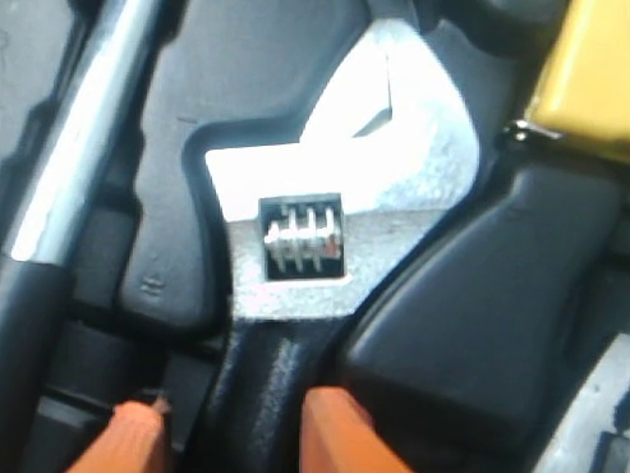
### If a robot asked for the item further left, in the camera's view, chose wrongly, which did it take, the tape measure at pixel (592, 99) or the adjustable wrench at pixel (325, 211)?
The tape measure

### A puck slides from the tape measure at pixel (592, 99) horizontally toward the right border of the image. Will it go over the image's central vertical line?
No

